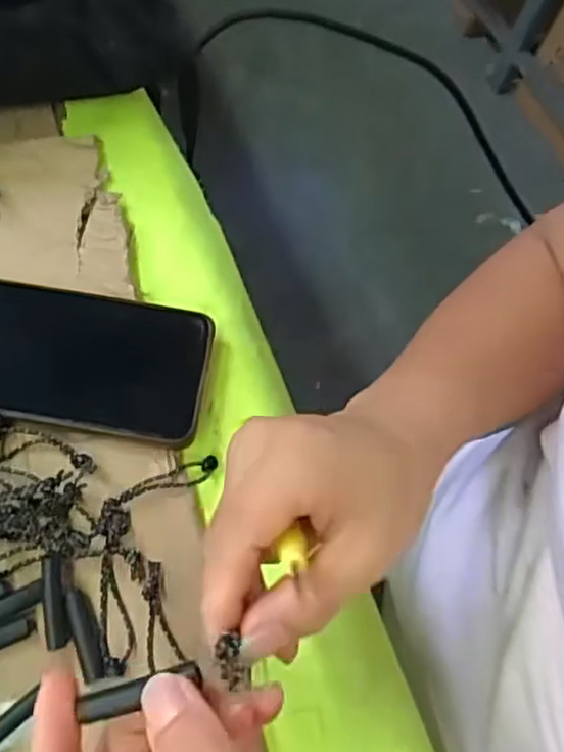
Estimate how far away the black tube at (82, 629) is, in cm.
29.6
